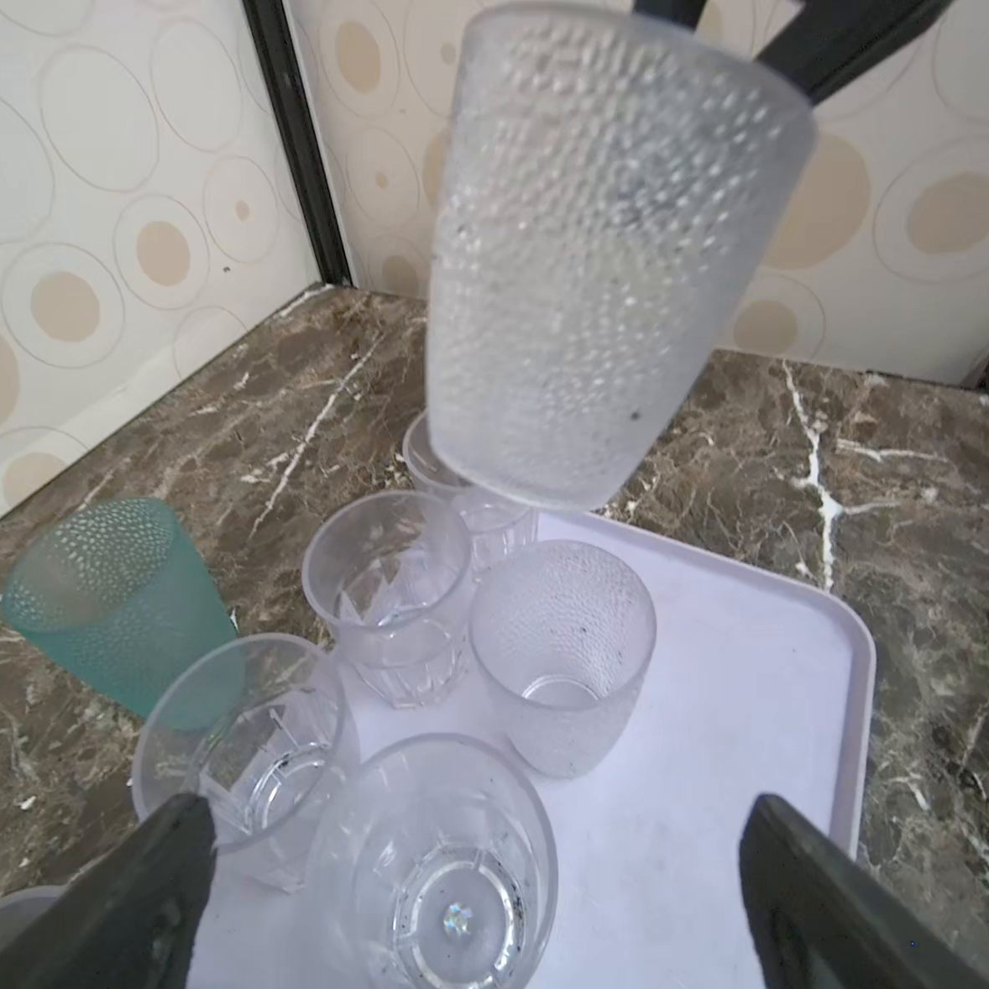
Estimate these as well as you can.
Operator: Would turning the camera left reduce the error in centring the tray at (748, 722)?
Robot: No.
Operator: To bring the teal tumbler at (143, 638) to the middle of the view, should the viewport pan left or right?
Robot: Left.
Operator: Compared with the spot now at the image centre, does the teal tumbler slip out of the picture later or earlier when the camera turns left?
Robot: Later.
